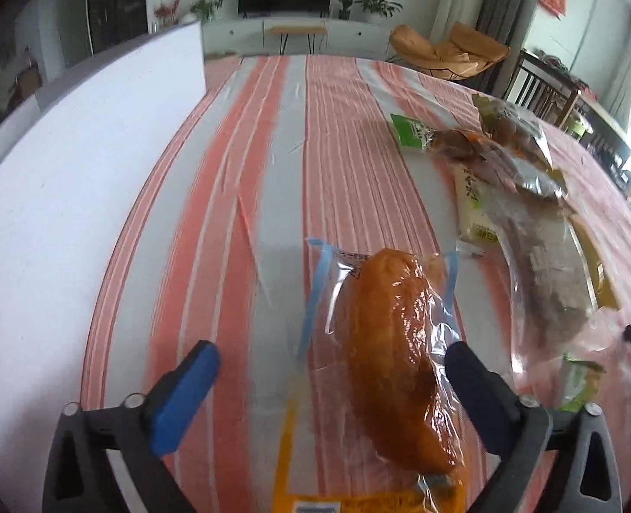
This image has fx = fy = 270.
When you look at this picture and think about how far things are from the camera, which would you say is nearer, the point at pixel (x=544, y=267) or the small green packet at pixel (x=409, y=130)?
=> point at pixel (x=544, y=267)
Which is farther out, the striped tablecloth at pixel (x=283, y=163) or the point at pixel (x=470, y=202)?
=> striped tablecloth
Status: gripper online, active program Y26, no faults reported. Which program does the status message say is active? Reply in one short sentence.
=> The active program is Y26.
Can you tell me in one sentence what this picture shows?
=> A gripper is poised around a clear packet holding a long brown bread roll, on a striped cloth with more food packets to the right and a living room behind.
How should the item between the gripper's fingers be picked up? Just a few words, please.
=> Gently, without squashing it.
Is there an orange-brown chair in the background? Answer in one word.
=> Yes
